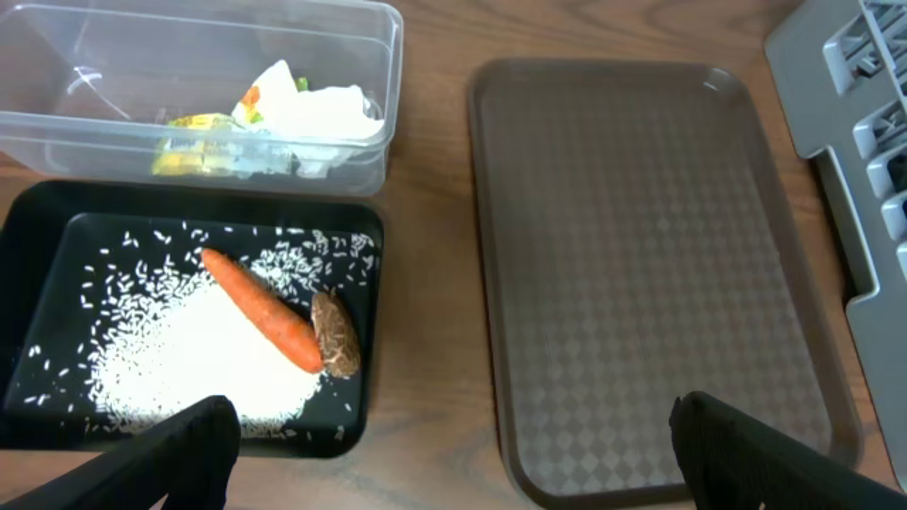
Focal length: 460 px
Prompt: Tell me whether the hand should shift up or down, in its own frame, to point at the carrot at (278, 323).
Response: down

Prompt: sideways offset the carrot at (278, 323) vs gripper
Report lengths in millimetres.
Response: 132 mm to the left

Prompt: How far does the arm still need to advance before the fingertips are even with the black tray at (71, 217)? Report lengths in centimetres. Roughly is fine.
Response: 28 cm

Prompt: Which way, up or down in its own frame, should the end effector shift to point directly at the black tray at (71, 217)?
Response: down

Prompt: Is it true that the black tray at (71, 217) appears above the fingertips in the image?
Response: yes

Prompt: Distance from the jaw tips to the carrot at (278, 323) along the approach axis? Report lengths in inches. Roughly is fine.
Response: 8 in

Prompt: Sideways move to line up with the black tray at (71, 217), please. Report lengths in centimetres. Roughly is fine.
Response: 32 cm to the left

